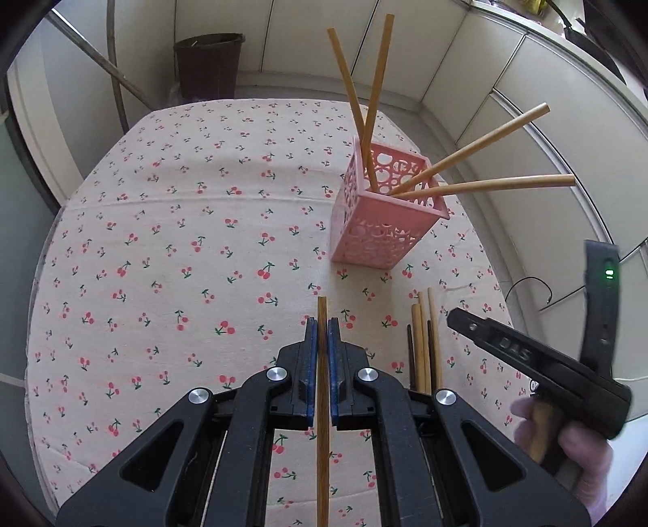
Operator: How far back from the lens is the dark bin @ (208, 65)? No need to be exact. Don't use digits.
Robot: Twenty-two inches.
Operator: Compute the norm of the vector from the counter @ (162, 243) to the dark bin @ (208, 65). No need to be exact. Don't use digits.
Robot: Twenty-nine inches.
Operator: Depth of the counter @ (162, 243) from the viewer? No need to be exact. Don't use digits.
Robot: Eight inches.
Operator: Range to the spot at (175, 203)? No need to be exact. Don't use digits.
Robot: Nine inches.
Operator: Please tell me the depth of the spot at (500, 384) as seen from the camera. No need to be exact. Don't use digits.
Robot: Nine inches.
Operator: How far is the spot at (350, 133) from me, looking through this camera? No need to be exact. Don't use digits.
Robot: Fourteen inches.
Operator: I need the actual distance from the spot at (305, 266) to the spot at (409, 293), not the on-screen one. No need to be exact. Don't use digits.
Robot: Four inches.
